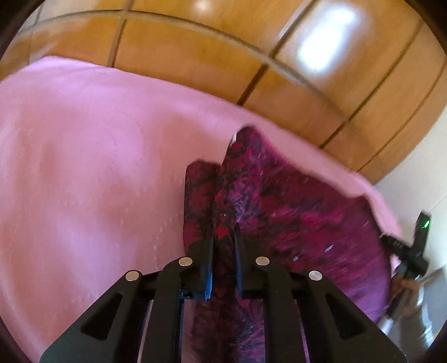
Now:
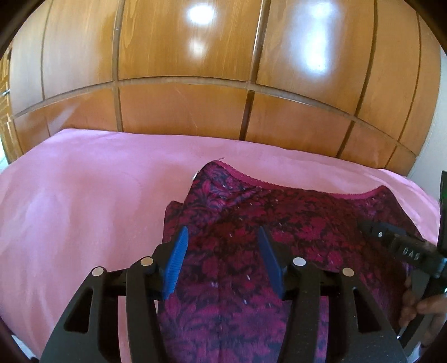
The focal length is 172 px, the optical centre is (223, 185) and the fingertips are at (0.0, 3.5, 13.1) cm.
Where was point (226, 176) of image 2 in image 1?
[262, 145]
